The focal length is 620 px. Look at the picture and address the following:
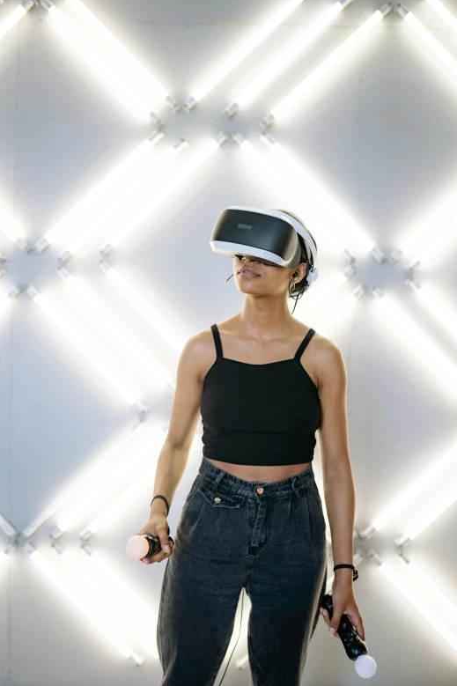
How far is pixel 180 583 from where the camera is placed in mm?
1445

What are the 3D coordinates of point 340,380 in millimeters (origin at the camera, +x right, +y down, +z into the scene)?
(274, 93, 1518)

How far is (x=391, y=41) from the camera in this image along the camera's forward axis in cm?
207

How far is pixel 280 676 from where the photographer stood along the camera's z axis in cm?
146

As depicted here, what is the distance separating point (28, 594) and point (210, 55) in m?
1.95

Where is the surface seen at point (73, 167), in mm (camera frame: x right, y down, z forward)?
(-530, -599, 2115)

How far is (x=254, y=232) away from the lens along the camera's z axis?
1.42m

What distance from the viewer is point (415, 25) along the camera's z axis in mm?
2035

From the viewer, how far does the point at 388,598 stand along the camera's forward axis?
2.12 metres

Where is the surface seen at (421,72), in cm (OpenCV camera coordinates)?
(65, -91, 207)

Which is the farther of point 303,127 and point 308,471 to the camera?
point 303,127

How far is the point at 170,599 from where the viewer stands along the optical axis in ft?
4.79

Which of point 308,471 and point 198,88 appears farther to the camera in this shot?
point 198,88

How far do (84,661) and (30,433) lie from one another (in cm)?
82

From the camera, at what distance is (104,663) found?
2.16 m

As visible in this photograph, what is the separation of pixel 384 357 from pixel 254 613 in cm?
99

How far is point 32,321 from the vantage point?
214 centimetres

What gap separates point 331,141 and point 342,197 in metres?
0.19

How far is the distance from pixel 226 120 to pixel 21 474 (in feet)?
4.61

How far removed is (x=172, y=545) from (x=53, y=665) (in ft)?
3.81
